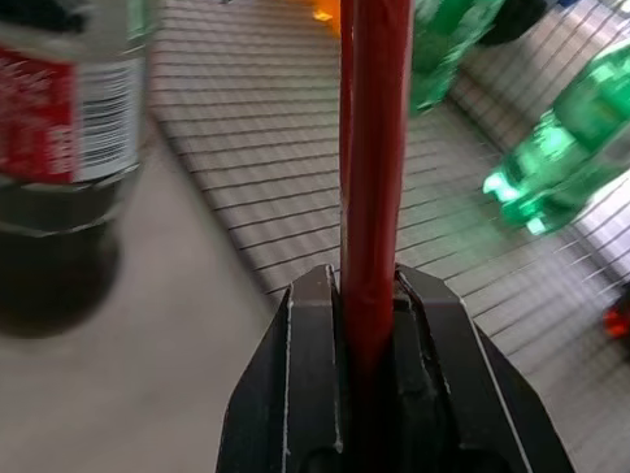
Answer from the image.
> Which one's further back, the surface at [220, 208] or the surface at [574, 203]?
The surface at [574, 203]
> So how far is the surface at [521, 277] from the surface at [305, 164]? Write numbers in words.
Sixteen centimetres
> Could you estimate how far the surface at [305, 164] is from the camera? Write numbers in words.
Twenty-nine centimetres
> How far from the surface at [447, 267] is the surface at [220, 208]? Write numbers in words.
Fourteen centimetres
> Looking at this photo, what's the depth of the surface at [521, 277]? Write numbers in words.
Thirty-four centimetres
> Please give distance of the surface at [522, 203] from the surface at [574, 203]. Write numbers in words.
Three centimetres
